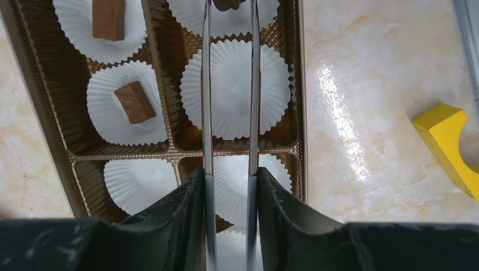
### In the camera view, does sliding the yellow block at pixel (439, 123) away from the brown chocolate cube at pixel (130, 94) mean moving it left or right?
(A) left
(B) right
(B)

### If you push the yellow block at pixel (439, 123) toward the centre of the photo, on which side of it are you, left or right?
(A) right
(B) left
(A)

